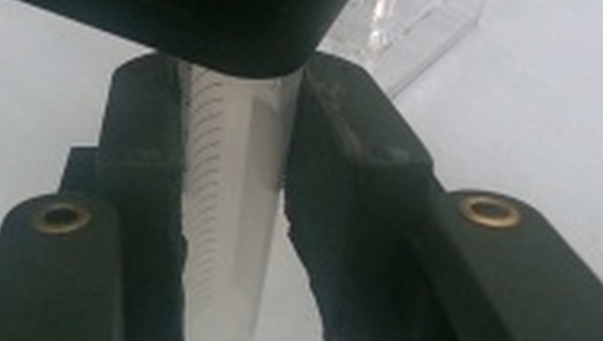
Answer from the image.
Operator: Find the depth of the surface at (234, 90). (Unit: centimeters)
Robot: 8.4
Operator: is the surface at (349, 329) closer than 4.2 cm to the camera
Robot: no
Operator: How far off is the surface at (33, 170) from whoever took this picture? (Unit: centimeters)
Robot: 22.3
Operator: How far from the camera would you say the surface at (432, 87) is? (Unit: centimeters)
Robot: 26.5
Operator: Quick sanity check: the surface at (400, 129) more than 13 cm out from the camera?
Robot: no
